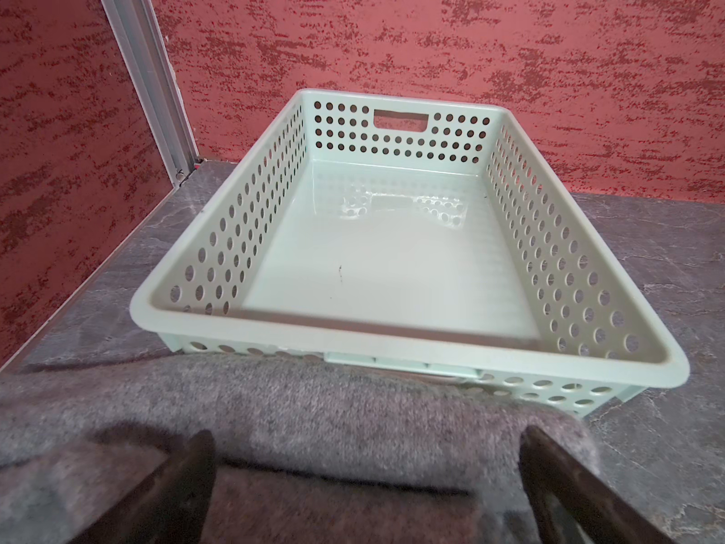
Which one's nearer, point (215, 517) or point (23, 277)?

Point (215, 517)

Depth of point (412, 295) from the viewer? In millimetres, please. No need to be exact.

261 mm

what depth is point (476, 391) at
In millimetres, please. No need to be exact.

136 mm

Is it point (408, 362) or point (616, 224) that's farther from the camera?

Point (616, 224)

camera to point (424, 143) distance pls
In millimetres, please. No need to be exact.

393 mm

